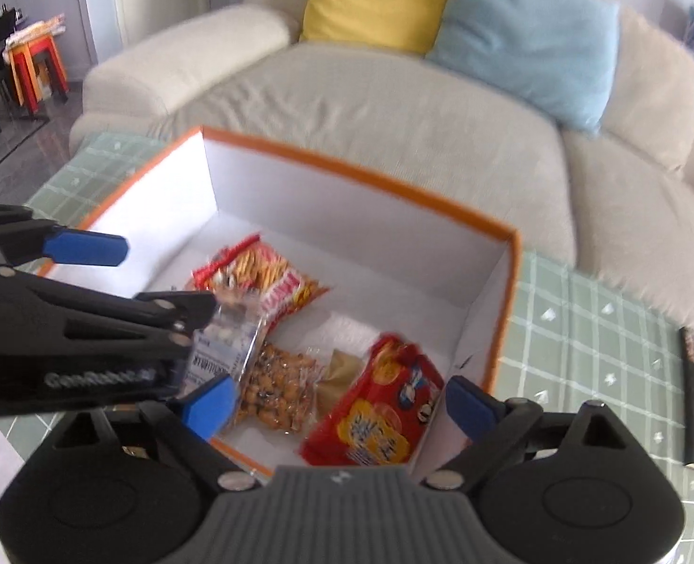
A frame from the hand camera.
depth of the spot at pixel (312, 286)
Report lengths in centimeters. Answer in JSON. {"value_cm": 28.7}
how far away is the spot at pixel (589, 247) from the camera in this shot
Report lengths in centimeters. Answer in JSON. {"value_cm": 42.7}
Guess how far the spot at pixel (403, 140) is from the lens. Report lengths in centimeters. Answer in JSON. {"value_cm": 48.7}
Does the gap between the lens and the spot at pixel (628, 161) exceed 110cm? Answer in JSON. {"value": false}
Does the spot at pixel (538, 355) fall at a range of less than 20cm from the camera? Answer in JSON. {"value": false}
